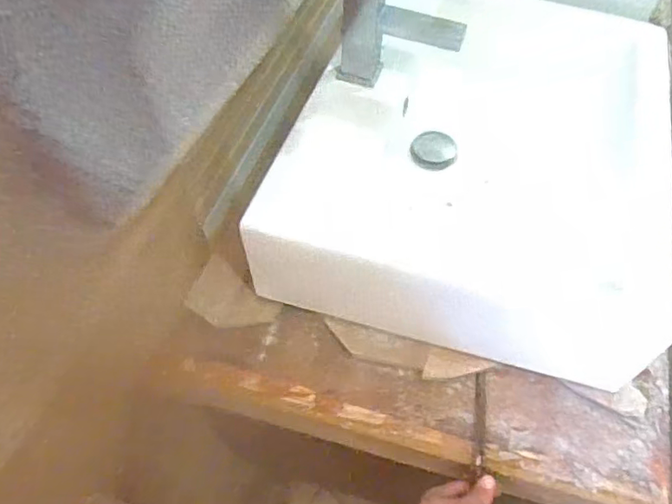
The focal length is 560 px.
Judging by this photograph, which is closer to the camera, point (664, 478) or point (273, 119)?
point (664, 478)

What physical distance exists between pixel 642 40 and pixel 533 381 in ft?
1.722

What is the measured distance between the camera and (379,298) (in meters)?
0.700

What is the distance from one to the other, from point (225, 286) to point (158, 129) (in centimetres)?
29.7

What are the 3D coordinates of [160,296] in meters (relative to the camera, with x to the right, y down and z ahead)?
(-0.200, 0.051, 0.683)

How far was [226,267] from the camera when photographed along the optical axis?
762 millimetres

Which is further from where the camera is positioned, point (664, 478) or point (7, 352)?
point (664, 478)

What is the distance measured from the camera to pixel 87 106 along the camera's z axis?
40.1 cm

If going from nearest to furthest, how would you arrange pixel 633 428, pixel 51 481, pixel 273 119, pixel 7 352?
pixel 7 352, pixel 51 481, pixel 633 428, pixel 273 119

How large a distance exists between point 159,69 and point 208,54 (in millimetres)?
73

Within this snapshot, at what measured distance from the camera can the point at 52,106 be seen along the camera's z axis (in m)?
0.371

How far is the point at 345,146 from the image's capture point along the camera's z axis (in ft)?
2.405

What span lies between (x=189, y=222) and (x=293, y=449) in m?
0.782

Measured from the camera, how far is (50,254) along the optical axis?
48.7 centimetres

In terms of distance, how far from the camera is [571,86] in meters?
0.801

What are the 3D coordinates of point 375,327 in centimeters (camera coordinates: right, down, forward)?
(5.2, 9.6, 71.6)

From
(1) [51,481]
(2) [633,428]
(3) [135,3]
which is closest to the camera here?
(3) [135,3]

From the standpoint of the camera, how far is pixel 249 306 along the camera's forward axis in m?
0.734

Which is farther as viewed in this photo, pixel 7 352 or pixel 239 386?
pixel 239 386

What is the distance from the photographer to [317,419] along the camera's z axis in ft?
2.157

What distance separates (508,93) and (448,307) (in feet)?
1.174

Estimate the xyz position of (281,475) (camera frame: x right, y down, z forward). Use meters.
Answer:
(-0.118, 0.504, 1.303)

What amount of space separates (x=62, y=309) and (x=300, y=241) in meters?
0.248
